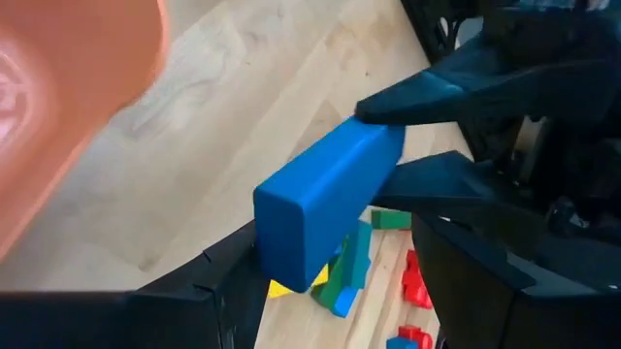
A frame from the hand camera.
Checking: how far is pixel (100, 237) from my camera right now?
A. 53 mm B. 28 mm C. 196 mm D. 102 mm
C. 196 mm
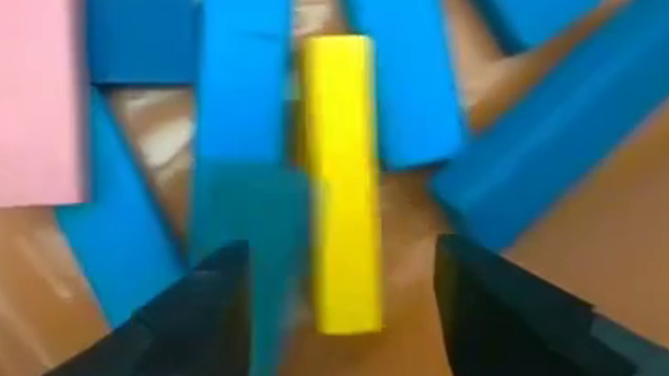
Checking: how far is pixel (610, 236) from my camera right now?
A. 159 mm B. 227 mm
A. 159 mm
